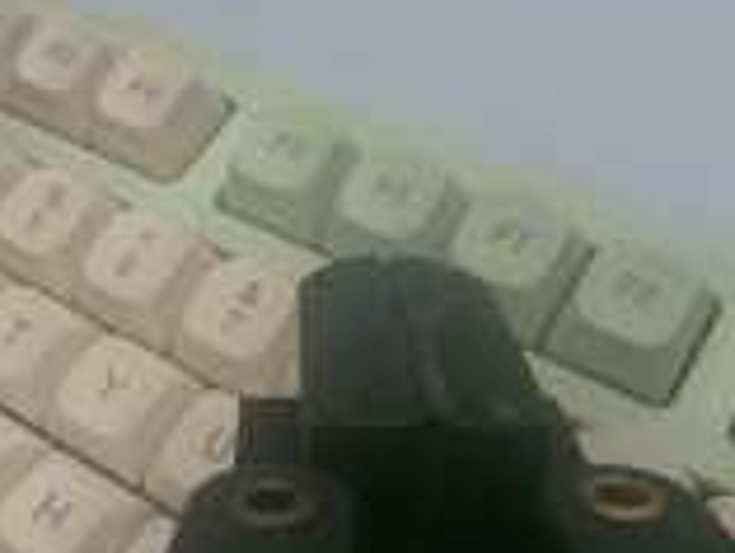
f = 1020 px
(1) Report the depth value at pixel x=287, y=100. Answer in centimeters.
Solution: It's about 17.6 cm away.
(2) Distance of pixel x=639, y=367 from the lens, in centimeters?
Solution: Maybe 13.7 cm.
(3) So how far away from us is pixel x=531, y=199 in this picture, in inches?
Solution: Looks like 5.8 in.
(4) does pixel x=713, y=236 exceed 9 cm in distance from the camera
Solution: yes
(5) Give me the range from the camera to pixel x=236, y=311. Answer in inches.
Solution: Roughly 5.7 in.
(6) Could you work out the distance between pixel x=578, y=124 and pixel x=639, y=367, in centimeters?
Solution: approx 8.9 cm
